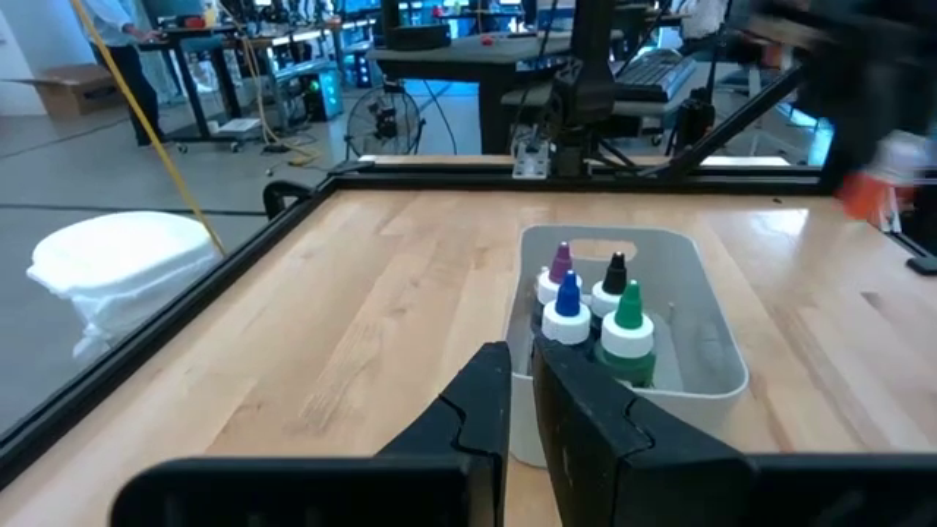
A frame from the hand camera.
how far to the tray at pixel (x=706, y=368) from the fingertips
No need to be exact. Around 248 mm
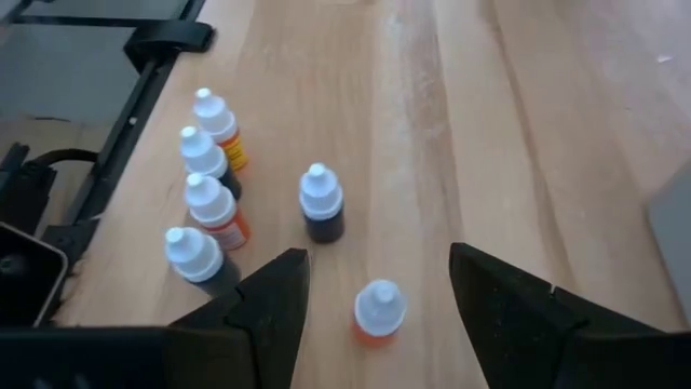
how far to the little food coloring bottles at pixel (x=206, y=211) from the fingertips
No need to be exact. Around 74 mm
